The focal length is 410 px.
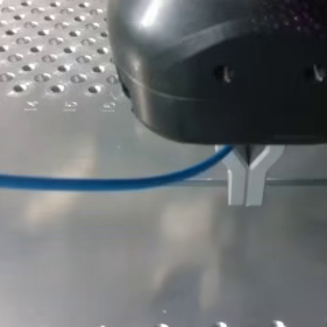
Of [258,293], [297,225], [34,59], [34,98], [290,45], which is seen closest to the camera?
[290,45]

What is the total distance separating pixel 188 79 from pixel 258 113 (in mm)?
17

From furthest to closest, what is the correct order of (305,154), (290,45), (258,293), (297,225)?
(305,154) → (297,225) → (258,293) → (290,45)

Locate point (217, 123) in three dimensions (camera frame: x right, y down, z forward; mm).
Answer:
(12, -9, 91)

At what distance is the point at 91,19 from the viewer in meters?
0.295

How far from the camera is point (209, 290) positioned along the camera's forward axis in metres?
0.152

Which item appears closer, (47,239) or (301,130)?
(301,130)

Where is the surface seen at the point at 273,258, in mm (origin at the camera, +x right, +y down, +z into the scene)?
(43, 38, 160)

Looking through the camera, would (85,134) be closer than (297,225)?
No

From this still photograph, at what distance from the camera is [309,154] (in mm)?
200

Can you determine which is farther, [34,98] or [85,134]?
[34,98]

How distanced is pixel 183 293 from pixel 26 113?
13.0 centimetres

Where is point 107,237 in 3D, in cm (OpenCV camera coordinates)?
(-2.3, 3.0, 17.0)

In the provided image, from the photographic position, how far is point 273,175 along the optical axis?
192 mm

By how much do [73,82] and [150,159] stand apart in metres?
0.077

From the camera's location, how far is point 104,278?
157 mm

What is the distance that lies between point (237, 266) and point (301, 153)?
2.93 inches

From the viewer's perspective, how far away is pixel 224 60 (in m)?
0.079

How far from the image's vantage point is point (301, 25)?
7.4 cm

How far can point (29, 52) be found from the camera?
267mm

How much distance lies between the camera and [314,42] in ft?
0.245

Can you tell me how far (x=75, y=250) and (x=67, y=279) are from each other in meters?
0.013
